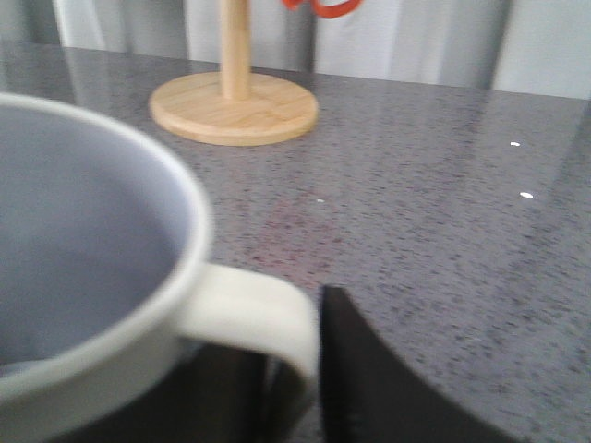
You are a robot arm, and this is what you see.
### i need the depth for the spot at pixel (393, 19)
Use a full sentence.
From the lens, the spot at pixel (393, 19) is about 432 millimetres away.

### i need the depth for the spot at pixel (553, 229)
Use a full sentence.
From the lens, the spot at pixel (553, 229) is about 259 millimetres away.

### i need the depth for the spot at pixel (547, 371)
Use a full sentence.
From the lens, the spot at pixel (547, 371) is about 176 millimetres away.

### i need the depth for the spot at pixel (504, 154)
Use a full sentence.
From the lens, the spot at pixel (504, 154) is about 338 millimetres away.

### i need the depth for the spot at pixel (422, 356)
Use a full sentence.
From the lens, the spot at pixel (422, 356) is about 178 millimetres away.

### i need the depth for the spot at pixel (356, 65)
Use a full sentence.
From the lens, the spot at pixel (356, 65) is about 462 millimetres away.

